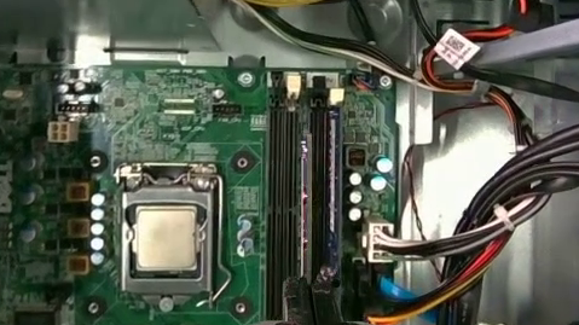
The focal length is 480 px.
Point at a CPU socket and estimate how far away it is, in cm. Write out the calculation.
Position in the image: (173, 201)
Endpoints: (169, 164), (169, 295)
Size in pixels = 295 - 164 = 131 px
True size ~ 6.6 cm
Depth = focal length * true size / size in pixels = 480 * 6.6 / 131 = 24.2 cm
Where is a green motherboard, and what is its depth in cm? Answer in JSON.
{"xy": [33, 189], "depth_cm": 24.3}
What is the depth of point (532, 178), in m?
0.195
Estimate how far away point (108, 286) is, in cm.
24.5
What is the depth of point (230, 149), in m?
0.249
